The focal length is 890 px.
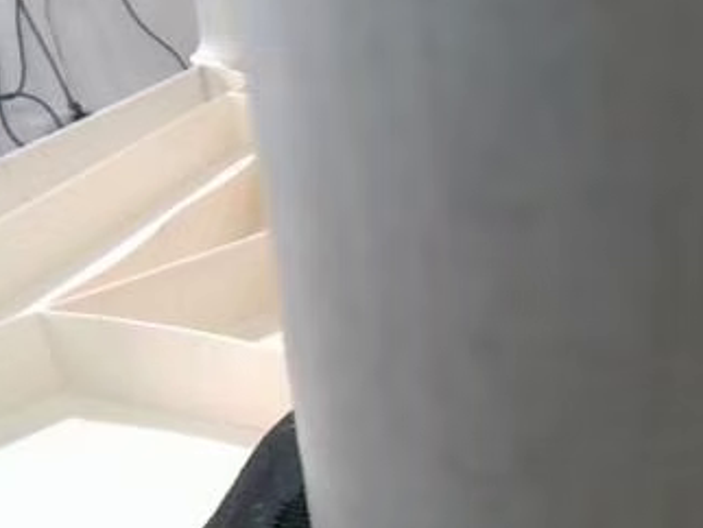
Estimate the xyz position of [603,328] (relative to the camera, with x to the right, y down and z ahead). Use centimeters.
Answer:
(1.3, 0.3, 4.5)

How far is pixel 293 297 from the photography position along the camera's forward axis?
0.055 meters

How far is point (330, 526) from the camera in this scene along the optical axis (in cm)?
5.5

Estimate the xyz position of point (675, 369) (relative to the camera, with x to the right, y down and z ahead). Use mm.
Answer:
(17, 6, 46)

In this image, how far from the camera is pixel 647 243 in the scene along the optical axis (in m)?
0.043

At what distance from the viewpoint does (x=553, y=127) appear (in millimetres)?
42

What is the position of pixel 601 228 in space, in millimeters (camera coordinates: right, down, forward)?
(13, -2, 43)

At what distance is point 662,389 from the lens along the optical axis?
0.046 m

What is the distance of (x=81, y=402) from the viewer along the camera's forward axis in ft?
0.945

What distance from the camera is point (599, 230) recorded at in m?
0.043

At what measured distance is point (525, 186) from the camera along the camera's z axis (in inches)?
1.71

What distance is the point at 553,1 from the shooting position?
40 millimetres
